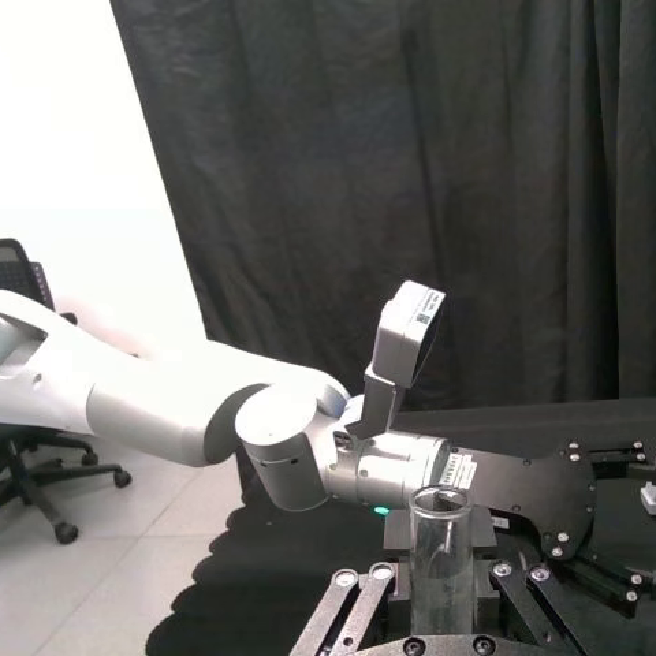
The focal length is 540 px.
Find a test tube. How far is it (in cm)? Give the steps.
Pixel: (442, 559)
Endpoints: (410, 560), (472, 560)
Size in pixels = 472 - 410 = 62 px
Actual size ≈ 1.7 cm
Distance from the camera = focal length × actual size / size in pixels = 540 × 1.7 / 62 = 14.8 cm
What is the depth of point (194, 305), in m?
2.131
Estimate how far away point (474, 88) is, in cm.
105.3
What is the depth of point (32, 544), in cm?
172.8
